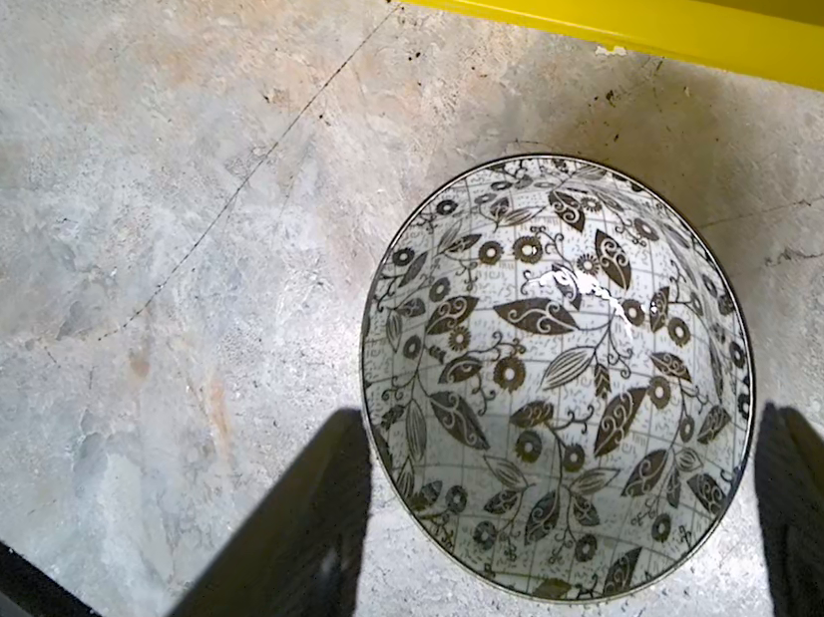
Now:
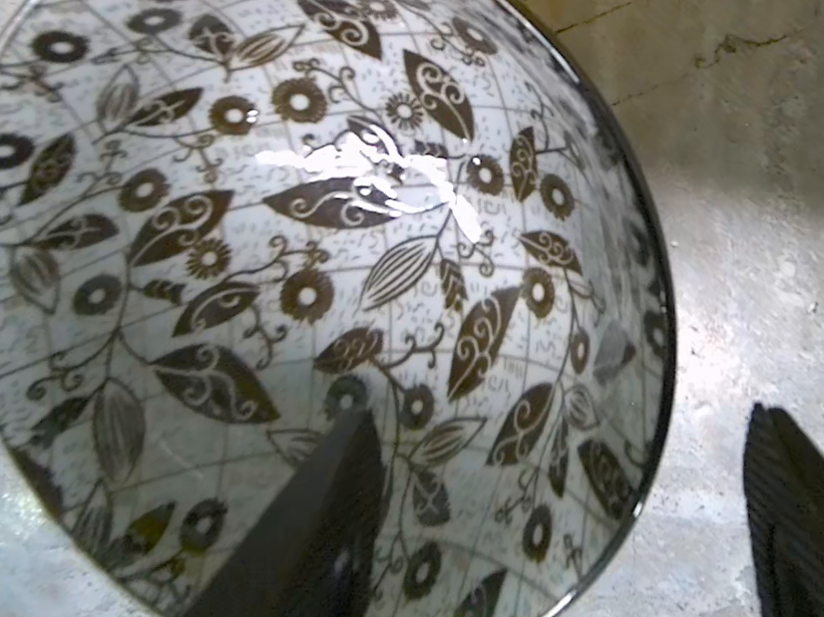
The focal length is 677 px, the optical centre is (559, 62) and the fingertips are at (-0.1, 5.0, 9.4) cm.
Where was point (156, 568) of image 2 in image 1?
[434, 516]
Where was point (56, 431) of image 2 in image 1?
[391, 421]
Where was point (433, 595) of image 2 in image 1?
[594, 560]
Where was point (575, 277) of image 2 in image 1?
[686, 383]
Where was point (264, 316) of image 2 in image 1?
[484, 382]
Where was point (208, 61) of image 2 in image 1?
[491, 220]
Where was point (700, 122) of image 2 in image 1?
[766, 299]
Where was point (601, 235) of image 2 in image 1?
[707, 356]
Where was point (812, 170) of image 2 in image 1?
out of view
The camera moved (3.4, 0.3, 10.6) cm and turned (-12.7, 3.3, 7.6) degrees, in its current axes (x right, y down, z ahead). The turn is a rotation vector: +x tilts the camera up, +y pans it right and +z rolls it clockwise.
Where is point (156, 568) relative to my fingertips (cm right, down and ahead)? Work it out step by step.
Same point in image 1: (434, 516)
Lens distortion: small
Corrected for the turn = (434, 516) rotated by (12.7, -3.3, -7.6) degrees = (455, 340)
Shift in x = 455 - 156 = 299 px
Pixels from centre = 455 - 559 = -104 px
Depth = (focal length * move right - pixels from centre * move ahead) / shift = (677 * 3.4 - (-104) * 10.6) / 299 = (2301.8 - (-1102.4)) / 299 = 3404.2 / 299 = 11.4 cm
Right of the camera ~ -6.9 cm
Down from the camera ~ 8.0 cm
Offset = (right, down, depth) - fingertips = (-6.9, 8.0, 11.4) - (-0.1, 5.0, 9.4) = (-6.8, 3.0, 2.0) cm
Between the fingers? no
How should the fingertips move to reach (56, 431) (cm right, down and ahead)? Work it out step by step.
Same point in image 1: (391, 421)
Lens distortion: small
Corrected for the turn = (391, 421) rotated by (12.7, -3.3, -7.6) degrees = (402, 270)
Shift in x = 402 - 56 = 346 px
Pixels from centre = 402 - 559 = -157 px
Depth = (focal length * move right - pixels from centre * move ahead) / shift = (677 * 3.4 - (-157) * 10.6) / 346 = (2301.8 - (-1664.2)) / 346 = 3966 / 346 = 11.5 cm
Right of the camera ~ -8.6 cm
Down from the camera ~ 6.0 cm
Offset = (right, down, depth) - fingertips = (-8.6, 6.0, 11.5) - (-0.1, 5.0, 9.4) = (-8.5, 1.0, 2.1) cm
Between the fingers? no
